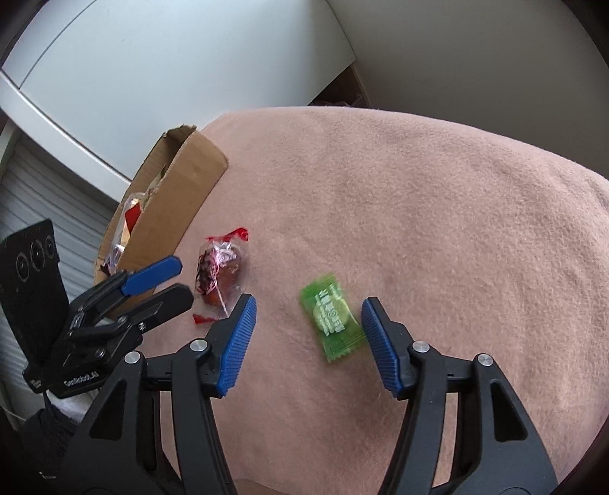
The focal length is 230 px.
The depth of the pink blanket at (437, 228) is 11.6 cm.
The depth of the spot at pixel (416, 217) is 12.5 cm.
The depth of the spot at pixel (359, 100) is 62.9 cm.
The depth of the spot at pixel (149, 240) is 20.6 cm.
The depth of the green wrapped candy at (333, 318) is 12.2 cm.
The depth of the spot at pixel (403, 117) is 16.4 cm.
